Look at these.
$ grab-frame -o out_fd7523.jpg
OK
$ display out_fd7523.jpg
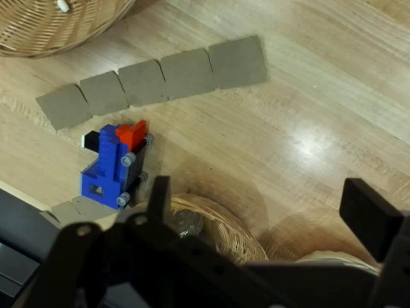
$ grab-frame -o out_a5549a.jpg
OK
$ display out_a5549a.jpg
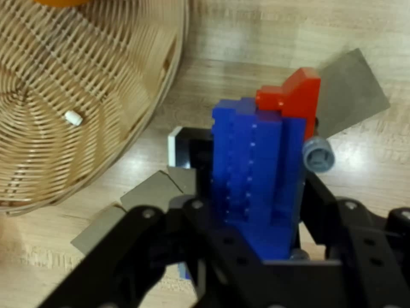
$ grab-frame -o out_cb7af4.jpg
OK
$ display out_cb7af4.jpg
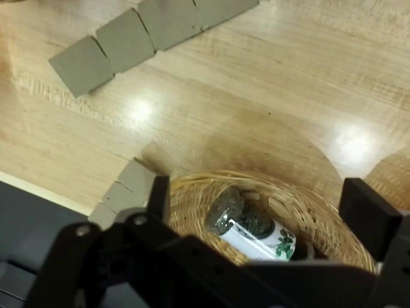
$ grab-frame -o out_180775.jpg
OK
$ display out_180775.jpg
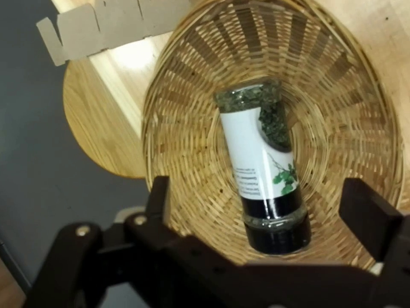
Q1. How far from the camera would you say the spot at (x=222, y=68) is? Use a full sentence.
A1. The range from the camera to the spot at (x=222, y=68) is 24.4 centimetres.

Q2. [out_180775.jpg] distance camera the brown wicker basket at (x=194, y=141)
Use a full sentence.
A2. The scene depth at the brown wicker basket at (x=194, y=141) is 27.2 centimetres.

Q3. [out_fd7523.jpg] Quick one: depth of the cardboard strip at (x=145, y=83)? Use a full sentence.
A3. The range from the camera to the cardboard strip at (x=145, y=83) is 32.9 centimetres.

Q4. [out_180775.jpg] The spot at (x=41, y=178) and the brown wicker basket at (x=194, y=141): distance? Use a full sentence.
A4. Measured in 3D, the distance from the spot at (x=41, y=178) to the brown wicker basket at (x=194, y=141) is 170.1 centimetres.

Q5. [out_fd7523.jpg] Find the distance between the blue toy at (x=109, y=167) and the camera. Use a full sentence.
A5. From where the picture was taken, the blue toy at (x=109, y=167) is about 33.2 centimetres away.

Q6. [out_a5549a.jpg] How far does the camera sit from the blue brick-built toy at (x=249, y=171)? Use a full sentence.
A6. Measured from the camera, the blue brick-built toy at (x=249, y=171) is 13.3 centimetres away.

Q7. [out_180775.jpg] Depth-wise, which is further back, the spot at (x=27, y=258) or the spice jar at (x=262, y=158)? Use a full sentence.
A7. Of the spot at (x=27, y=258) and the spice jar at (x=262, y=158), the more distant from the viewpoint is the spot at (x=27, y=258).

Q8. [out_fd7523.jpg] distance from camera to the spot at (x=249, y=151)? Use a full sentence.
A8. In camera coordinates, the spot at (x=249, y=151) has a depth of 34.6 centimetres.

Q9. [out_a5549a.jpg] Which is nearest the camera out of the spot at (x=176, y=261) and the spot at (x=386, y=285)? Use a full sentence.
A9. Depth-wise, of the spot at (x=176, y=261) and the spot at (x=386, y=285), the nearer is the spot at (x=386, y=285).

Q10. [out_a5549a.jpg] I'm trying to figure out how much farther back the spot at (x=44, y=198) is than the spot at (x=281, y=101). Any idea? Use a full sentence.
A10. The depth of the spot at (x=44, y=198) exceeds that of the spot at (x=281, y=101) by 7.4 centimetres.

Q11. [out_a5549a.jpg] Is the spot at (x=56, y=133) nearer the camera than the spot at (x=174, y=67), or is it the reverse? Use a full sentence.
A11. Comparing how far the spot at (x=56, y=133) and the spot at (x=174, y=67) are from the camera, the nearer is the spot at (x=174, y=67).

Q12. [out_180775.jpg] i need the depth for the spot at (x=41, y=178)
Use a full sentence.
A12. The estimated depth of the spot at (x=41, y=178) from the camera is 171.1 centimetres.

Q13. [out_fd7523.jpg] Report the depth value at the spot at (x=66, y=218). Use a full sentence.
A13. The scene depth at the spot at (x=66, y=218) is 46.4 centimetres.

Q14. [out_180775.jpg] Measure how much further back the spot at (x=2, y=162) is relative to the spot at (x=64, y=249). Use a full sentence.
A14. Subtracting the depth of the spot at (x=64, y=249) from that of the spot at (x=2, y=162) gives 169.4 centimetres.

